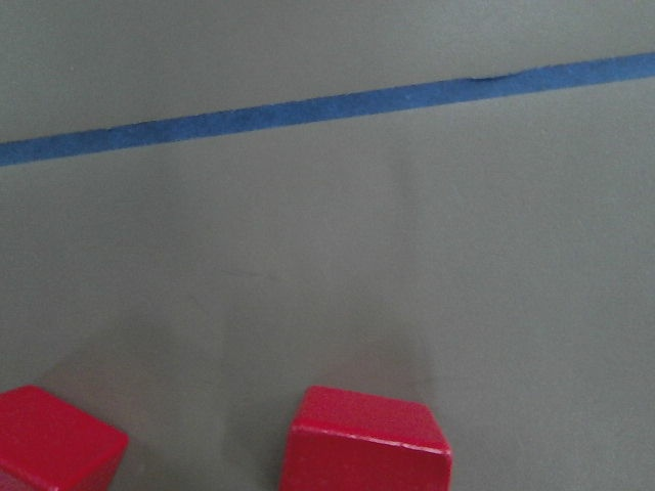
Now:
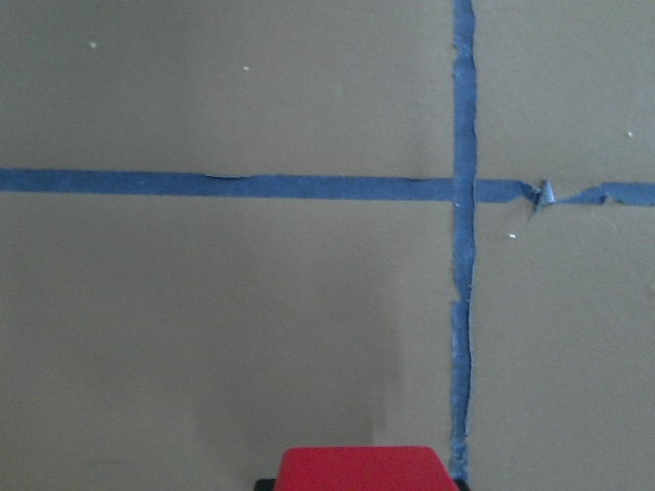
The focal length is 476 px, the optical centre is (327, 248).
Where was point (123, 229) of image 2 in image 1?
[397, 146]
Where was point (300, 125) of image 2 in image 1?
[559, 12]
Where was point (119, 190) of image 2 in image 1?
[385, 108]
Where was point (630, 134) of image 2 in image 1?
out of view
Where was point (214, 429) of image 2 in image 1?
[528, 333]
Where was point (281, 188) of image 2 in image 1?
[552, 79]
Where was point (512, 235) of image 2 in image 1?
out of view
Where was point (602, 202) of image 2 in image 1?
out of view
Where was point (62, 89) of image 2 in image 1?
[309, 17]
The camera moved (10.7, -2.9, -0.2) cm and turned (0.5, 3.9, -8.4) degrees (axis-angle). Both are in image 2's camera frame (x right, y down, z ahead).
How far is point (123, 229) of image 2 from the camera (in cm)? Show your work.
Same point in image 1: (397, 146)
Lens distortion: small
Corrected for the turn = (397, 146) rotated by (-0.5, -3.9, 8.4) degrees = (378, 160)
Disparity in x = 378 − 123 = 255 px
Pixels from centre = 378 − 327 = 51 px
Depth = (focal length × move right − pixels from centre × move ahead) ÷ disparity = (476 × 10.7 − 51 × (-0.2)) ÷ 255 = (5093.2 − (-10.2)) ÷ 255 = 5103.4 ÷ 255 = 20.0 cm
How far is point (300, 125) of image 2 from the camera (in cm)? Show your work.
Same point in image 1: (559, 12)
Lens distortion: small
Corrected for the turn = (559, 12) rotated by (-0.5, -3.9, 8.4) degrees = (550, 57)
Disparity in x = 550 − 300 = 250 px
Pixels from centre = 550 − 327 = 223 px
Depth = (focal length × move right − pixels from centre × move ahead) ÷ disparity = (476 × 10.7 − 223 × (-0.2)) ÷ 250 = (5093.2 − (-44.6)) ÷ 250 = 5137.8 ÷ 250 = 20.6 cm
